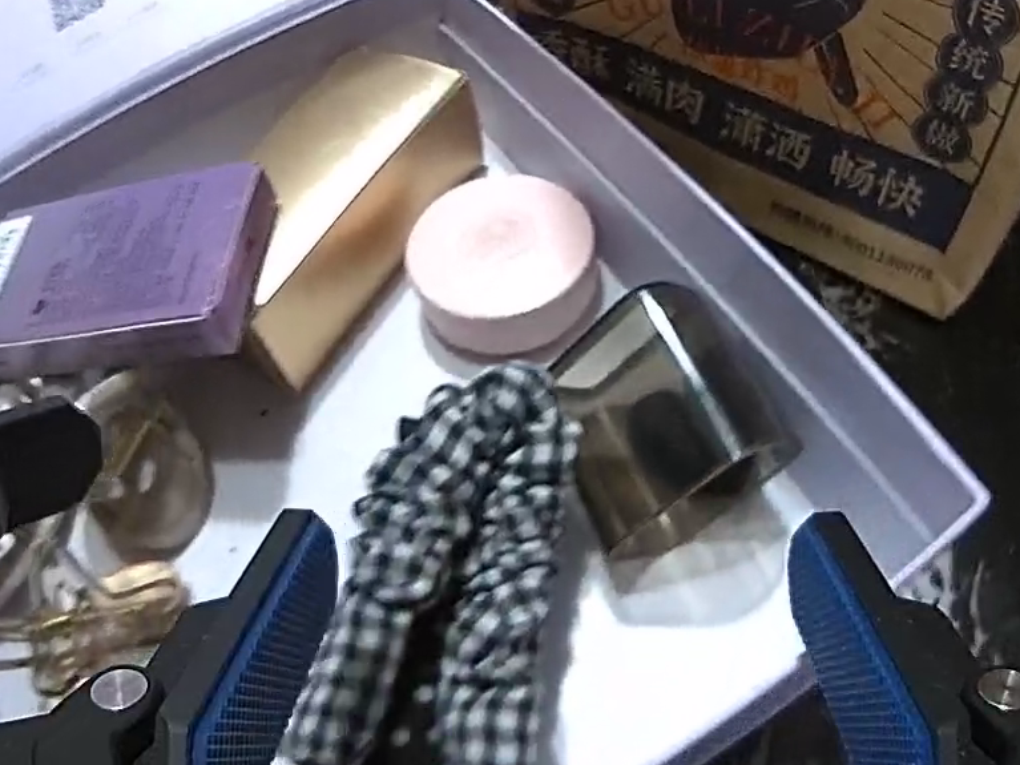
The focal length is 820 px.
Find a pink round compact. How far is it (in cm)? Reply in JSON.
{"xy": [508, 261], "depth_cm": 20.7}
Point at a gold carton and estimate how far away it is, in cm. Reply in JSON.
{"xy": [369, 181], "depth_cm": 20.8}
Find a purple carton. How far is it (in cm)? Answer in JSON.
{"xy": [116, 261], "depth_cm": 17.5}
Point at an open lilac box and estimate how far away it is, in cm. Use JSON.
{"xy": [927, 500], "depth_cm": 14.0}
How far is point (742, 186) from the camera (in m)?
0.22
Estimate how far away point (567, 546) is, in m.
0.18
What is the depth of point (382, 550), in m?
0.14
